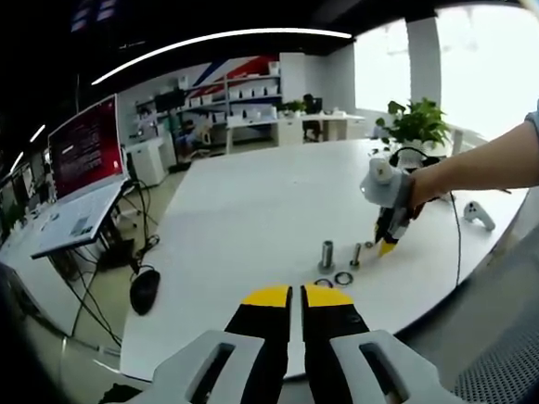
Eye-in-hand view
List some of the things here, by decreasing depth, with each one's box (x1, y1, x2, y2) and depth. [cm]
white cabinet: [346, 119, 370, 140]; 346.8 cm
computer monitor: [155, 90, 186, 113]; 319.0 cm
white cabinet: [274, 119, 303, 146]; 305.8 cm
white cabinet: [125, 137, 166, 186]; 271.0 cm
green potted plant: [376, 98, 449, 152]; 79.0 cm
metal bolt: [350, 243, 362, 267]; 35.3 cm
metal bolt: [318, 240, 334, 272]; 35.1 cm
black computer mouse: [130, 270, 160, 316]; 27.7 cm

